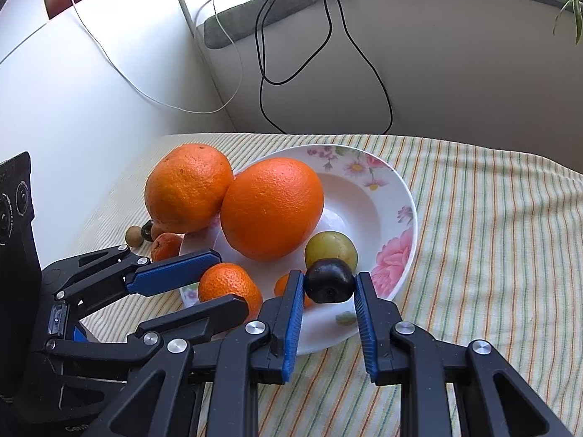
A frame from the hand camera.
Q: In this gripper camera view, is the tangerine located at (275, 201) too wide to fit between fingers that open to 3 cm?
1) Yes 2) No
A: 1
Q: The floral white plate located at (370, 205) doesn't move. Which way, right or left, does the tangerine need to travel in the image to reach it?
1) right 2) left
A: 1
Q: Please state how far the floral white plate located at (370, 205) has to travel left/right, up/down and forward/back, in directions relative to the camera, to get to the green fruit located at (325, 245).
1) right by 3 cm, up by 2 cm, back by 3 cm 2) left by 3 cm, up by 2 cm, back by 3 cm 3) left by 3 cm, down by 2 cm, back by 3 cm 4) right by 3 cm, down by 2 cm, back by 3 cm
A: 3
